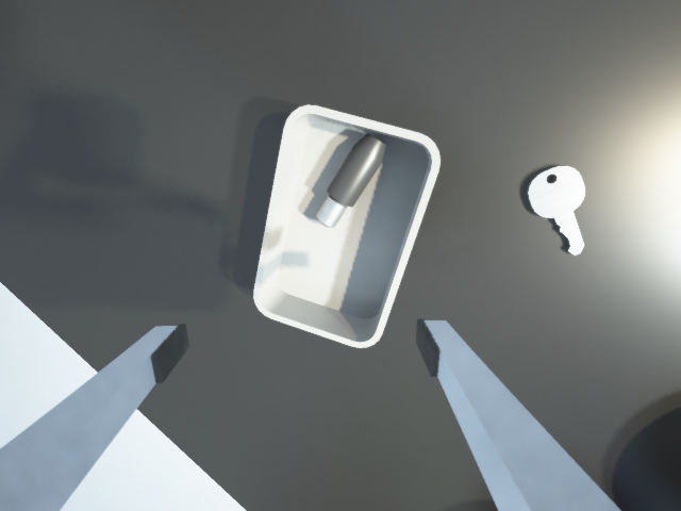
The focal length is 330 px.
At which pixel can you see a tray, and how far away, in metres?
(364, 243), 0.161 metres

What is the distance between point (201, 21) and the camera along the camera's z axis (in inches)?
5.88

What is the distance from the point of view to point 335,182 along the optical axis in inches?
5.62

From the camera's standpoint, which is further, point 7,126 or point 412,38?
point 7,126

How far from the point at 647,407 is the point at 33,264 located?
351 millimetres

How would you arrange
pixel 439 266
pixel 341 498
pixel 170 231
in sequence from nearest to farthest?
pixel 439 266, pixel 170 231, pixel 341 498

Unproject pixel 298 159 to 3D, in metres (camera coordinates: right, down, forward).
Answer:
(-0.019, -0.043, 0.150)

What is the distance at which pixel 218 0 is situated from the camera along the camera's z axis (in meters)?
0.14

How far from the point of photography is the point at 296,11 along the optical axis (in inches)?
5.54

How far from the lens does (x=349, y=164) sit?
5.46 inches

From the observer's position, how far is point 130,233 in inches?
7.46

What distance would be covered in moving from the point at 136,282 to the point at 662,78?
26.5 cm

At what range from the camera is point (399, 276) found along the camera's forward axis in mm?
138

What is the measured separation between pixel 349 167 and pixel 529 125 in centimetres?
7.5

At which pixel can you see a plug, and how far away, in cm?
[351, 179], 13.9 cm

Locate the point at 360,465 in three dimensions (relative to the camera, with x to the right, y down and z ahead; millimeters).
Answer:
(12, 130, 205)

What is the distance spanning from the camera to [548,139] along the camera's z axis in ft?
0.45

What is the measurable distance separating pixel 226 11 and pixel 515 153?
140 millimetres

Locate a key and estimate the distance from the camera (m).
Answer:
(559,201), 0.139 m

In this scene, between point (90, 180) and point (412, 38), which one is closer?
point (412, 38)
